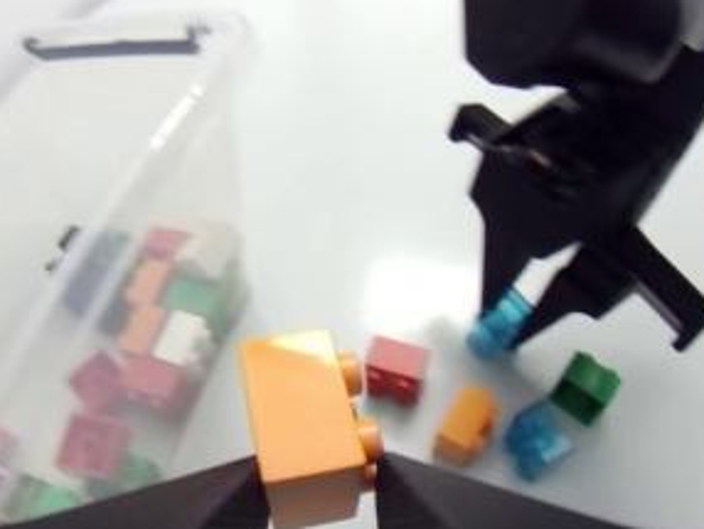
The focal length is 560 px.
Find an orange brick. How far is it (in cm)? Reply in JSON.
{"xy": [321, 446], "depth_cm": 9.6}
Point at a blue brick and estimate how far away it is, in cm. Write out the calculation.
Pixel: (496, 330)
Edge pixels: (473, 353), (526, 300)
Span in the image = √((526 - 473)² + (353 - 300)²) = 75 px
True span ≈ 4.3 cm
Depth = focal length · true span / span in the image = 560 · 4.3 / 75 = 32.1 cm
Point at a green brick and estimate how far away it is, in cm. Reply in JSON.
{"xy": [587, 385], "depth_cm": 26.7}
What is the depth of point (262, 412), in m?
0.099
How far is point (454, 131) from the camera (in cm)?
27.7
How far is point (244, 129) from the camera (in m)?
0.455
